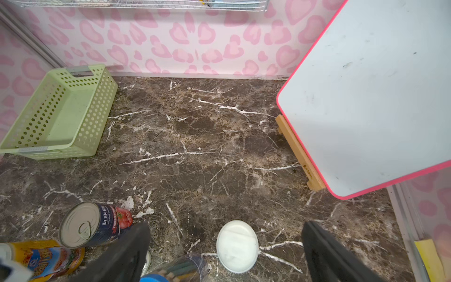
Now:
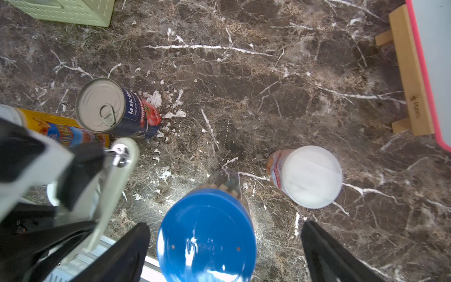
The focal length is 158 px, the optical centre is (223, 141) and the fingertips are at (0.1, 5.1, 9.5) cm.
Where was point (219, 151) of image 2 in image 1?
[183, 238]
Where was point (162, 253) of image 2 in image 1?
out of view
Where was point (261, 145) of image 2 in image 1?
[217, 223]
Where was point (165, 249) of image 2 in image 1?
out of view
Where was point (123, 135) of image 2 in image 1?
[97, 243]
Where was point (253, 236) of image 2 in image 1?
out of view
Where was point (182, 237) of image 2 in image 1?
out of view
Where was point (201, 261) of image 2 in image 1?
out of view
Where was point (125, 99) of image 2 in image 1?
[100, 214]
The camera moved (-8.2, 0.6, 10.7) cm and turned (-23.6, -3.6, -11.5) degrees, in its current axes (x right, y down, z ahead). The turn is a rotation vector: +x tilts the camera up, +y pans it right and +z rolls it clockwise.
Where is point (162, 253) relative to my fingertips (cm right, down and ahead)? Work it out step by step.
Same point in image 1: out of view, so can't triangulate
Depth ≈ 10.9 cm
Right of the camera ≈ -4.2 cm
Down from the camera ≈ 7.2 cm
From the fingertips = (right, down, depth) − fingertips = (-4.2, 7.2, 10.9) − (0.1, 5.1, 9.5) = (-4.3, 2.1, 1.4) cm
Is that point where the fingertips would close? no
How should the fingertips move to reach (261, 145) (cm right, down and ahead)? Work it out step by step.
Same point in image 1: (217, 223)
Lens distortion: small
Corrected for the turn = (217, 223) rotated by (23.6, 3.6, 11.5) degrees = (219, 150)
Disparity in x = 219 − 261 = -42 px
Pixels from centre = 219 − 223 = -4 px
Depth = (focal length × move right − pixels from centre × move ahead) / disparity = (158 × (-8.2) − (-4) × 10.7) / (-42) = (-1295.6 − (-42.8)) / (-42) = -1252.8 / (-42) = 29.8 cm
Right of the camera = (x − centre x) × depth / focal length = (261 − 223) × 29.8 / 158 = 7.2 cm
Down from the camera = (y − centre y) × depth / focal length = (145 − 141) × 29.8 / 158 = 0.8 cm
From the fingertips = (right, down, depth) − fingertips = (7.2, 0.8, 29.8) − (0.1, 5.1, 9.5) = (7.1, -4.3, 20.3) cm
Is that point where the fingertips would close? no
